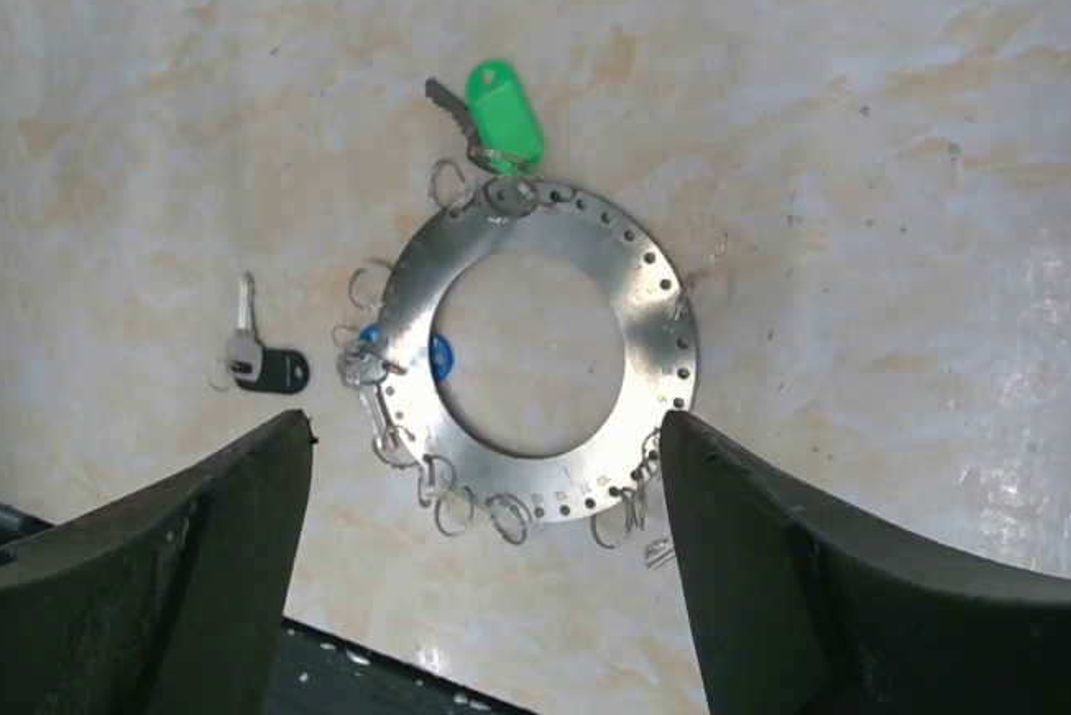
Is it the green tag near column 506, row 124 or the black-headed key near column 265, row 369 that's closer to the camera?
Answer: Going with the green tag.
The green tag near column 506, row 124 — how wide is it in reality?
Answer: roughly 0.9 inches
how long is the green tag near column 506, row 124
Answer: I make the green tag near column 506, row 124 about 1.9 inches.
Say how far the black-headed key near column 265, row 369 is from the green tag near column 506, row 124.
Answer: approx 6.8 inches
